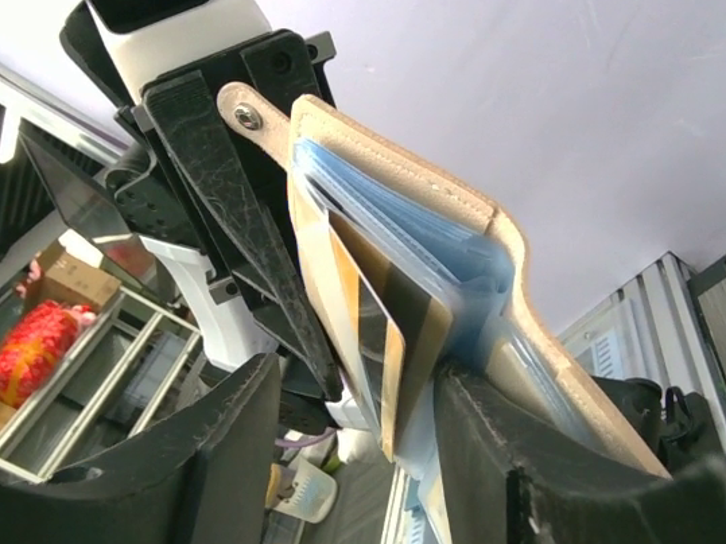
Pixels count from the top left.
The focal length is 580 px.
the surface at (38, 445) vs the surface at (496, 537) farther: surface at (38, 445)
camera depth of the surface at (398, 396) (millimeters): 146
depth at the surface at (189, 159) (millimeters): 199
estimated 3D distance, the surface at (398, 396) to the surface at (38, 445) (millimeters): 4054
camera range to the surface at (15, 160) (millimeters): 3785
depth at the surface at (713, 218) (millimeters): 646
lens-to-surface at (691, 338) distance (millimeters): 571
